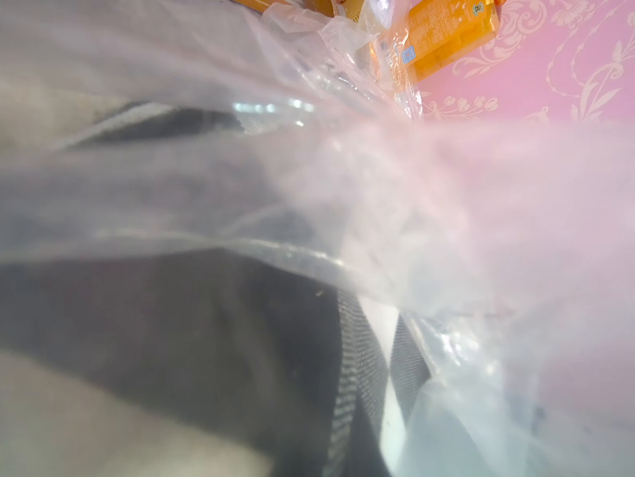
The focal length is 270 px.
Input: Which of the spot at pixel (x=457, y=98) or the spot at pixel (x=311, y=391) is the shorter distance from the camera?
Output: the spot at pixel (x=311, y=391)
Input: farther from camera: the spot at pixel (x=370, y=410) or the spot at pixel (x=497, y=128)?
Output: the spot at pixel (x=497, y=128)
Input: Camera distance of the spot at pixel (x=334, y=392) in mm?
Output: about 83mm
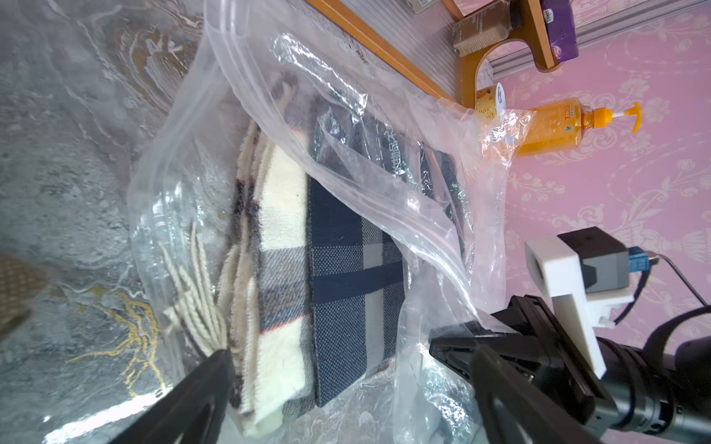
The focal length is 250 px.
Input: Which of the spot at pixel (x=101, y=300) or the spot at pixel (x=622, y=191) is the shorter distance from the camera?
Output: the spot at pixel (x=101, y=300)
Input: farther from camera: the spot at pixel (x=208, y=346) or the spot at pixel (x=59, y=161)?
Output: the spot at pixel (x=208, y=346)
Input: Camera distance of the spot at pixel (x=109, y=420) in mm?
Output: about 141mm
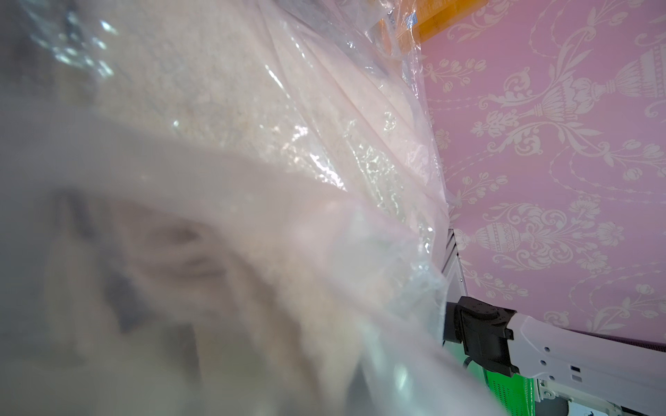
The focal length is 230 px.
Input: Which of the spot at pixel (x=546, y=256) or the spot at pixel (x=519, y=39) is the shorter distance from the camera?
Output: the spot at pixel (x=519, y=39)
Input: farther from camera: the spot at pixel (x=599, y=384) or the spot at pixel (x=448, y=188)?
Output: the spot at pixel (x=448, y=188)
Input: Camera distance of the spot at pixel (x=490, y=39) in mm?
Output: about 525mm
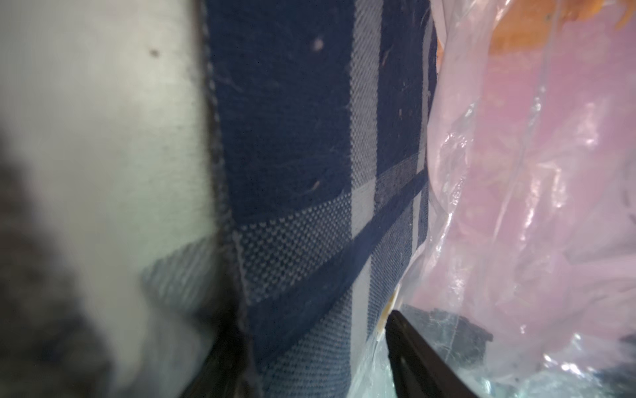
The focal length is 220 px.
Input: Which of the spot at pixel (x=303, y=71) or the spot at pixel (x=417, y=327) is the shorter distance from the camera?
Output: the spot at pixel (x=303, y=71)
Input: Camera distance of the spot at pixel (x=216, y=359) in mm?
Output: about 69mm
